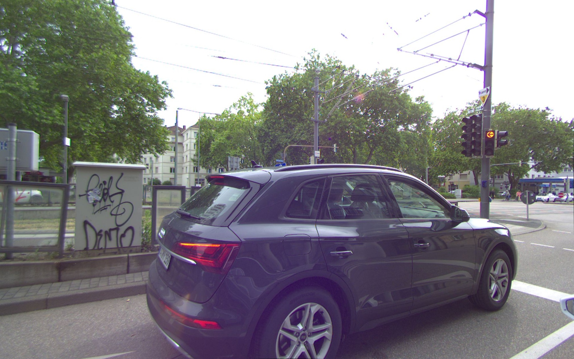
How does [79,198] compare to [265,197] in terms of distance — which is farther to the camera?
[79,198]

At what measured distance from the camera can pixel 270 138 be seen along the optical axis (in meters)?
50.0

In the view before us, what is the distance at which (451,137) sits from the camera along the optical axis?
73.0m

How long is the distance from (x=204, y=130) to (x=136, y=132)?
3423 cm

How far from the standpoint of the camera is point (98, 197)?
13.3 feet

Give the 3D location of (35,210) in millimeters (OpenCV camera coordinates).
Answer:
(-8962, 984, 10387)

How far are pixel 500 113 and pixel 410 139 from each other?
34.0 metres

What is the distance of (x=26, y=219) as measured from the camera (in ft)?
32.1

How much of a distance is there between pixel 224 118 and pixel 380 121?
40083 mm

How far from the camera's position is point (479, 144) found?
1006 centimetres

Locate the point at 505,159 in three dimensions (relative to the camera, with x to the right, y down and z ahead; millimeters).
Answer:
(44252, -4317, 60373)

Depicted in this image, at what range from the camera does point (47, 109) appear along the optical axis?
2419cm

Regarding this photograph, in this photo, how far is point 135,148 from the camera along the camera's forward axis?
3118cm

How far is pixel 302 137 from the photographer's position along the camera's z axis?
1659 inches

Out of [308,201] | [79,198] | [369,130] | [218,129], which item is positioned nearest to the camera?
[308,201]

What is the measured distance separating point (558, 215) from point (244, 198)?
1921 cm

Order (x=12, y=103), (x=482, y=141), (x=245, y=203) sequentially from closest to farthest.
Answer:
(x=245, y=203) < (x=482, y=141) < (x=12, y=103)

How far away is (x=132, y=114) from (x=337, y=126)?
74.5ft

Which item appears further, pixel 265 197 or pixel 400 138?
pixel 400 138

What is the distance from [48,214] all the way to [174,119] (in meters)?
22.3

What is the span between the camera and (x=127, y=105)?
99.6ft

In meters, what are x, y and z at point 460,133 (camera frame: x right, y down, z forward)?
(5.92, -1.59, 10.17)
